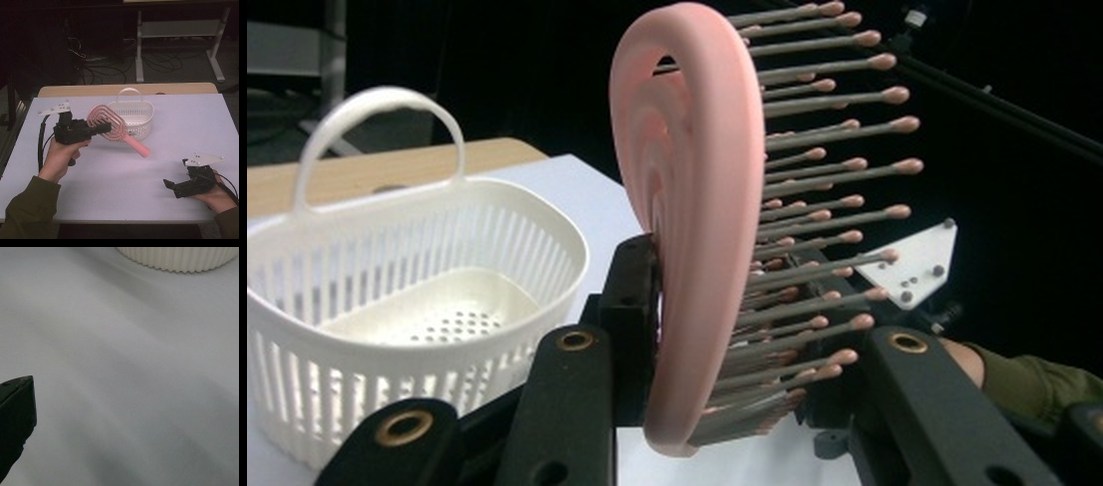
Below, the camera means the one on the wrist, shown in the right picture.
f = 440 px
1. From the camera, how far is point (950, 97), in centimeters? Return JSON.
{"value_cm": 107.5}
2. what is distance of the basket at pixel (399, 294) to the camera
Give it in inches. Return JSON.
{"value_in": 10.6}
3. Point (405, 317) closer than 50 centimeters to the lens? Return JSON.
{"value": true}
